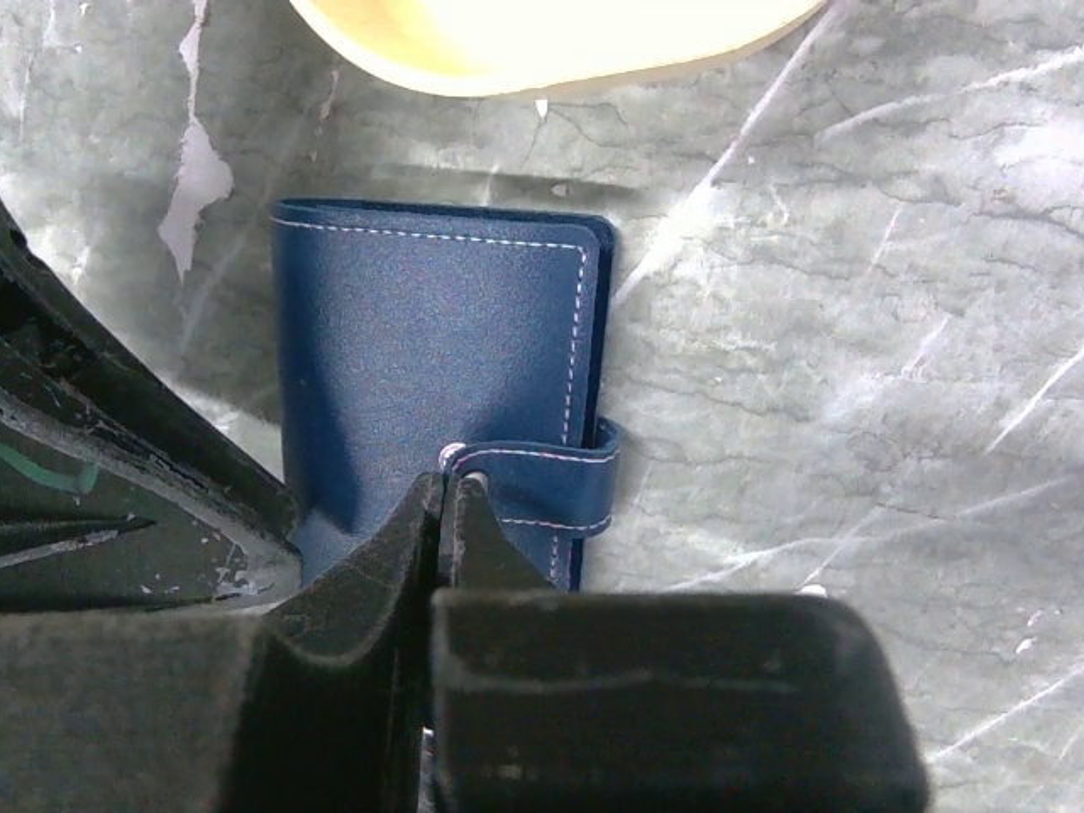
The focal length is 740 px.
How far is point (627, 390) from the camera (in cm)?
16.5
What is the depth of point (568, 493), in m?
0.16
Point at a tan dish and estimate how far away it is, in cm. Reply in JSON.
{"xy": [544, 43], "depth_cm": 14.2}
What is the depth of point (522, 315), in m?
0.15
